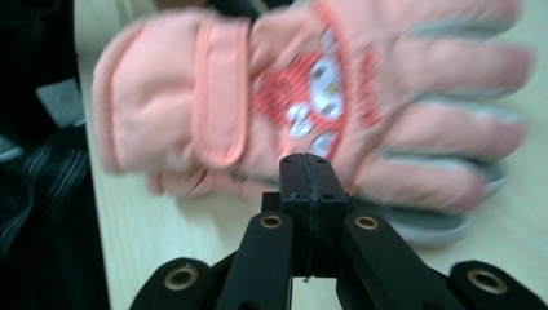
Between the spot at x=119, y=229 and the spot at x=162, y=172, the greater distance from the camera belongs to the spot at x=119, y=229.
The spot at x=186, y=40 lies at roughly 5.7 inches from the camera.
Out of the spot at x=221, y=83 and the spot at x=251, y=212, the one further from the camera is the spot at x=251, y=212.
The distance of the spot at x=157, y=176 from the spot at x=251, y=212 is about 2.5 inches.
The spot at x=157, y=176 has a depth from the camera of 6.9 inches.
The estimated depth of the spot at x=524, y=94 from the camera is 7.5 inches.
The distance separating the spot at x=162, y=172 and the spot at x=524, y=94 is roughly 9.7 inches.
